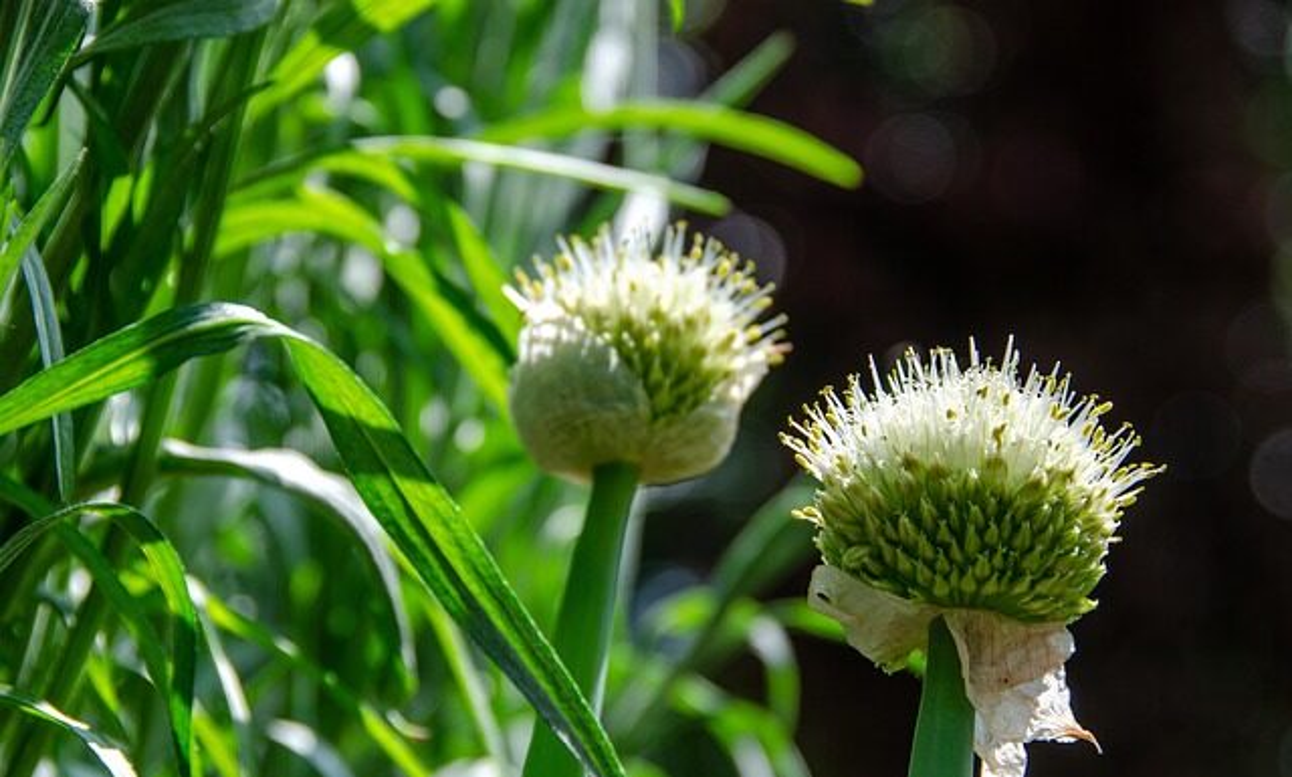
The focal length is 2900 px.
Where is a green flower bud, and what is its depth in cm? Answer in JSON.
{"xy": [970, 487], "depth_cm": 40.7}
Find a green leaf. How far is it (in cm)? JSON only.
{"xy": [695, 124], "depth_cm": 56.4}
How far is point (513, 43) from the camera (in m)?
0.776
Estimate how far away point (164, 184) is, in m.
0.466
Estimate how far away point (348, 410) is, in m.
0.403
